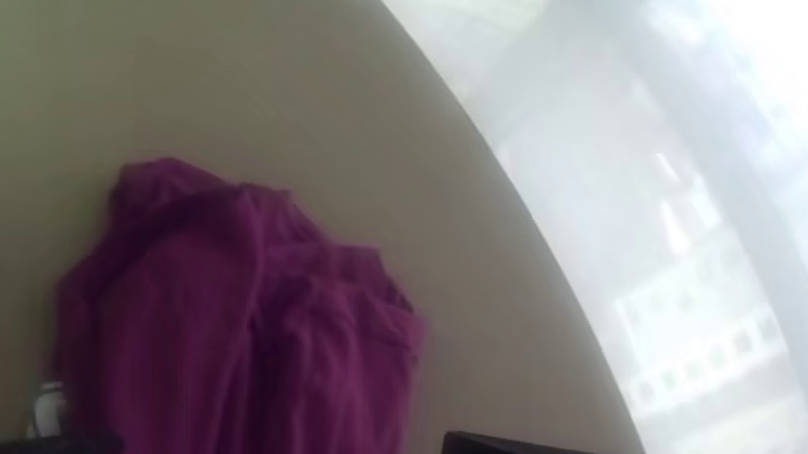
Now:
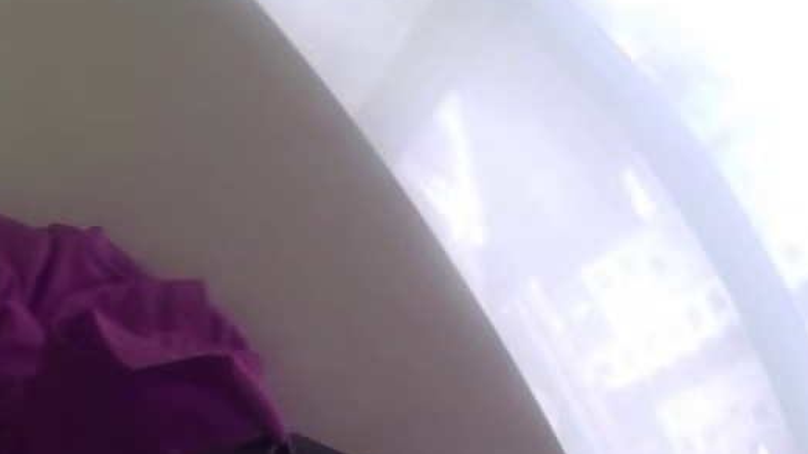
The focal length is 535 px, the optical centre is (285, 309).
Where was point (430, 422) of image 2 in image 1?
[543, 396]
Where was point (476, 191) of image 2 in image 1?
[562, 203]
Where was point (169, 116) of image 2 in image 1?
[326, 99]
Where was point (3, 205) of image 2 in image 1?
[185, 157]
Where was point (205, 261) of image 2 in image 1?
[369, 233]
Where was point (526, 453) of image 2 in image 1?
[611, 434]
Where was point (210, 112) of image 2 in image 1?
[360, 101]
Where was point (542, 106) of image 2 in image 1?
[629, 132]
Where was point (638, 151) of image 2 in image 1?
[710, 182]
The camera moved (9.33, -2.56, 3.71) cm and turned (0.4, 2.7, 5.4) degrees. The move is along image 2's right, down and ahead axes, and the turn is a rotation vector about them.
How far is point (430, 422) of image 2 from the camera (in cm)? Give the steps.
Same point in image 1: (543, 396)
Lens distortion: too large to triangulate
Estimated depth ≈ 36.4 cm
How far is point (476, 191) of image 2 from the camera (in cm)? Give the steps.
Same point in image 1: (562, 203)
Lens distortion: too large to triangulate
Estimated depth ≈ 64.7 cm
